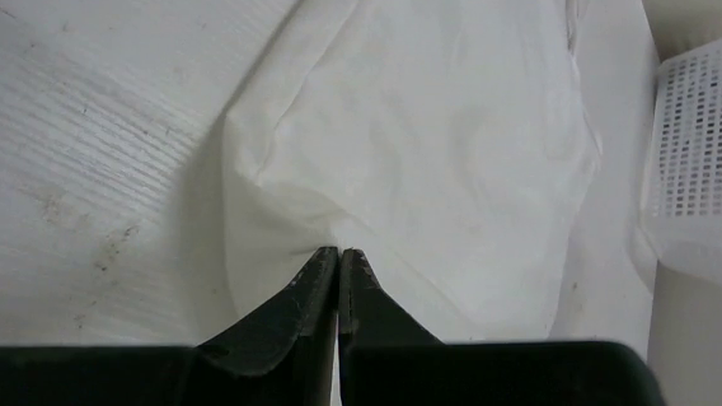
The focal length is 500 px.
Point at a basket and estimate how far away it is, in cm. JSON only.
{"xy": [695, 168], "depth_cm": 64.4}
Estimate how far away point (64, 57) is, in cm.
14.5
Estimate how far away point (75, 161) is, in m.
0.149
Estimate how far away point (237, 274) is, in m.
0.191
